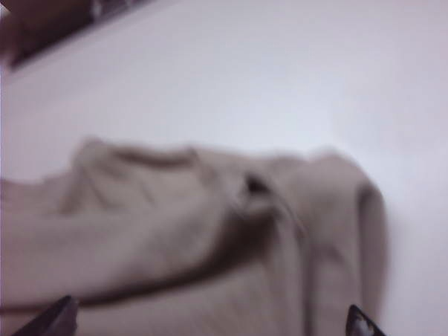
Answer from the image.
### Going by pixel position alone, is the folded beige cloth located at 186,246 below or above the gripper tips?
above

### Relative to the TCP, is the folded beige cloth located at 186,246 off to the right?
no

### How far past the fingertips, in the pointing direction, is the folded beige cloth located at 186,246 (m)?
0.059 m

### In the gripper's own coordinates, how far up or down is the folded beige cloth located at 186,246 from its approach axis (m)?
down 0.032 m

